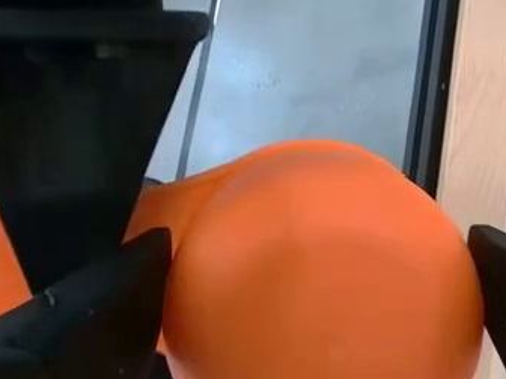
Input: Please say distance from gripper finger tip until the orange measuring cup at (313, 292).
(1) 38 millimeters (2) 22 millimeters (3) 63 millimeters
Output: (2)
